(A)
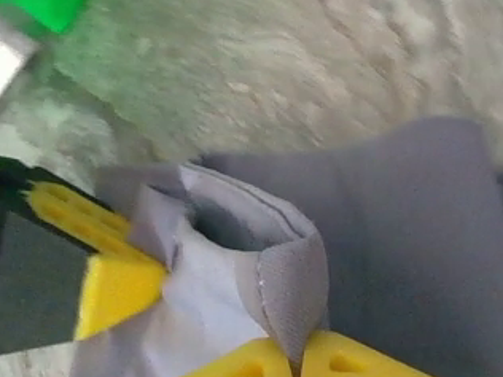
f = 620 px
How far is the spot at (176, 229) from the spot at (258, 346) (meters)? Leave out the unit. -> 0.165
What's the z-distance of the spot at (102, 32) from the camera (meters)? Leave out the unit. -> 0.353
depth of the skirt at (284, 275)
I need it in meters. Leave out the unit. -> 0.090
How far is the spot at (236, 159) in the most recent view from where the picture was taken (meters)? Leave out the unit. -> 0.258
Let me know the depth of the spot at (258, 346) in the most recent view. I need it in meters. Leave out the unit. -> 0.089
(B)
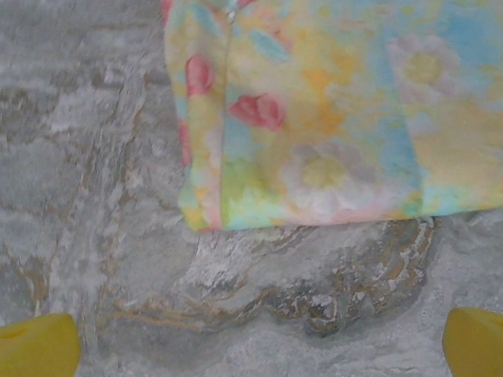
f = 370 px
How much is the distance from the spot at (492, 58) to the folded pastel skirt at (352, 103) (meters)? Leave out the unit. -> 0.087
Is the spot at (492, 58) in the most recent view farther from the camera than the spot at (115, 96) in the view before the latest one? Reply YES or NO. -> NO.
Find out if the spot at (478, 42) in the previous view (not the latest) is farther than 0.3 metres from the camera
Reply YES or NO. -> NO.
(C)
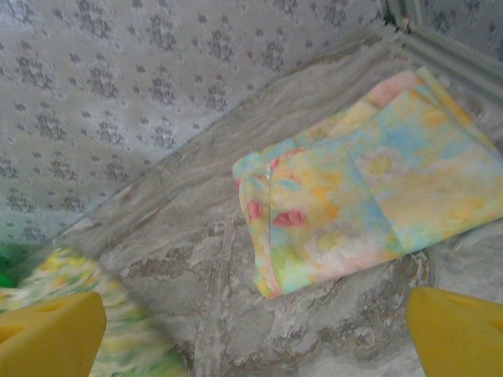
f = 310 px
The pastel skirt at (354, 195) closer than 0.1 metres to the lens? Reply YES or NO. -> NO.
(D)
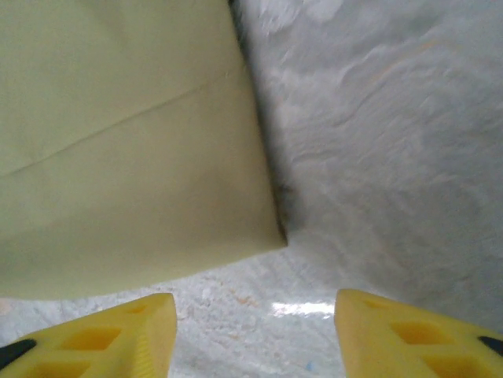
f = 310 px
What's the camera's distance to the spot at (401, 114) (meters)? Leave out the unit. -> 0.091
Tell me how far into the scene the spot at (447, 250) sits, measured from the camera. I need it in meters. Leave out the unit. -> 0.089
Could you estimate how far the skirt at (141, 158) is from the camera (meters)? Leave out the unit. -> 0.158
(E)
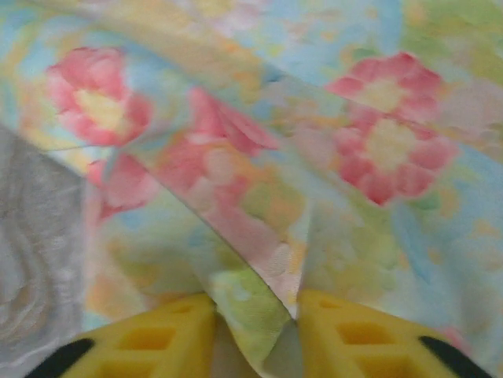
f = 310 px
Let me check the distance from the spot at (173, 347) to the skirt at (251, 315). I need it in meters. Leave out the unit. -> 0.025
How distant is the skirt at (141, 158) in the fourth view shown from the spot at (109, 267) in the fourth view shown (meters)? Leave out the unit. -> 0.080
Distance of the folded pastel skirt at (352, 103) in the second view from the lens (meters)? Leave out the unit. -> 0.219
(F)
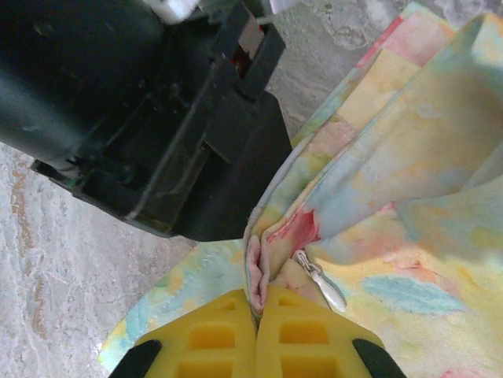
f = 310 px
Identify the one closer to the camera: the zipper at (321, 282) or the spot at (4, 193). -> zipper at (321, 282)
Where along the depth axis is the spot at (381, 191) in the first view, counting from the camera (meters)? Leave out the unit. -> 0.202
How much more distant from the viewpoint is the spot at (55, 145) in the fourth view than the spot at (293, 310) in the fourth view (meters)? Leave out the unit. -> 0.086
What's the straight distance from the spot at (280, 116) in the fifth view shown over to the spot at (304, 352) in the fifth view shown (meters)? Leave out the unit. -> 0.095
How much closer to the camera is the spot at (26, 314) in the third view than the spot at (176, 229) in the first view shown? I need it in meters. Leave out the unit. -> 0.175
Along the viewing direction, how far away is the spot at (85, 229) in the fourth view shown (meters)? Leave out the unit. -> 0.202
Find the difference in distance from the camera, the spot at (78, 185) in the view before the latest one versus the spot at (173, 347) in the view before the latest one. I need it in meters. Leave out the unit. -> 0.083
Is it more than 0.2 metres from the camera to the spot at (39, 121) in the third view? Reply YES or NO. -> YES.
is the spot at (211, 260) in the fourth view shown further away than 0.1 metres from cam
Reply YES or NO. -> YES.
